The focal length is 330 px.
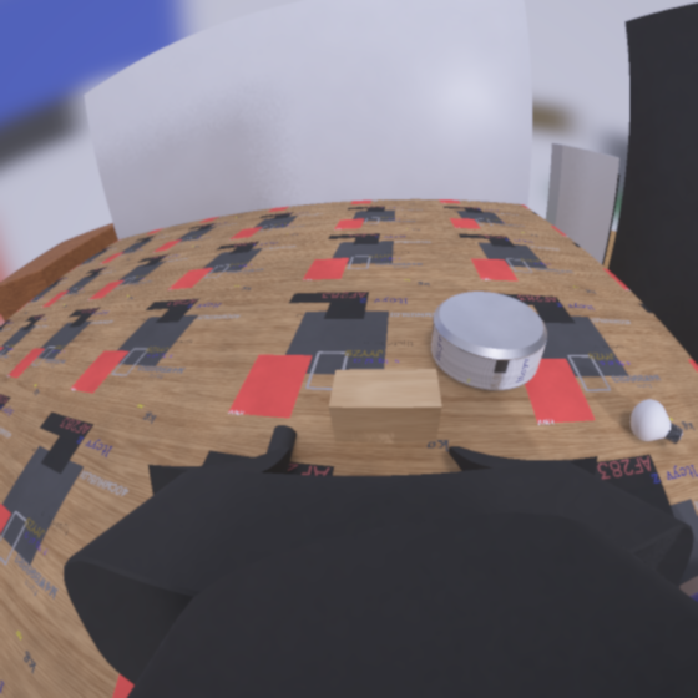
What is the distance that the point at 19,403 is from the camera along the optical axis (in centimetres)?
23.3

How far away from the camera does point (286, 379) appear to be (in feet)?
0.775

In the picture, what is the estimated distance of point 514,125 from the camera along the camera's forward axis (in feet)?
1.803

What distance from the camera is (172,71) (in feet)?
1.758

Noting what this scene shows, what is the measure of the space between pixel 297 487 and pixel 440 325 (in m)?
0.170

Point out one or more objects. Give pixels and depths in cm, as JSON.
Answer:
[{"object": "block", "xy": [385, 405], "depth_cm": 16.6}, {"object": "can", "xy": [487, 340], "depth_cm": 19.4}, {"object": "bulb", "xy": [653, 423], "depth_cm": 13.4}]

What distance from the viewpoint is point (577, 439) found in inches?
6.42

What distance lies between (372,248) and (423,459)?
0.335 metres

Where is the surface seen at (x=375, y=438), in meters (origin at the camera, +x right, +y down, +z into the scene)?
(0.015, 0.051, 0.182)

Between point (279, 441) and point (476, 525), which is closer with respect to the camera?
point (476, 525)

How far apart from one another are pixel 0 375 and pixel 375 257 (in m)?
0.589

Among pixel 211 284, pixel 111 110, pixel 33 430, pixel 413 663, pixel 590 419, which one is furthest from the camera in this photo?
pixel 111 110

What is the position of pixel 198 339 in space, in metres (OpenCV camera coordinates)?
(-0.145, -0.009, 0.293)

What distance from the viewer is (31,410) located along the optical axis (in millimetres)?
223

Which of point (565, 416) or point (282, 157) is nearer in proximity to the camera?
point (565, 416)

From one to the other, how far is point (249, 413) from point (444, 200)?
68.2cm

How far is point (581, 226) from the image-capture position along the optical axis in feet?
4.497

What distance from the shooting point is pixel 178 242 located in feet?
2.060
